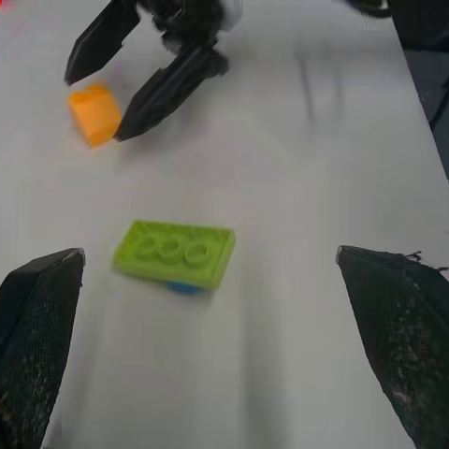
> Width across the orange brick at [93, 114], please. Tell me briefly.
The orange brick at [93, 114]: about 0.03 m.
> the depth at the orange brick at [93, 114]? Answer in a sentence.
The orange brick at [93, 114] sits about 0.26 m away.
